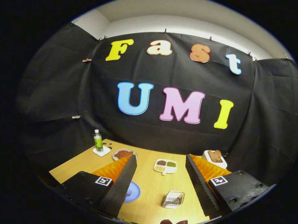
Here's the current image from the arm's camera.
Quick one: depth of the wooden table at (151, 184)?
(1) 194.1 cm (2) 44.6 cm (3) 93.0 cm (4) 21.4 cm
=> 2
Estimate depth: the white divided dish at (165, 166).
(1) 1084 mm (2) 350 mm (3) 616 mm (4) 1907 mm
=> 3
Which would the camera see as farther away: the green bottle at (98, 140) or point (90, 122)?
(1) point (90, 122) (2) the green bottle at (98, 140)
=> 1
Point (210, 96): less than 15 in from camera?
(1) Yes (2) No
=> 2
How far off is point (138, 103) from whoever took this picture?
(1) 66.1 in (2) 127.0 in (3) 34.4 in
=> 3
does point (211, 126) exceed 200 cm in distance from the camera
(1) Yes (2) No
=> 2
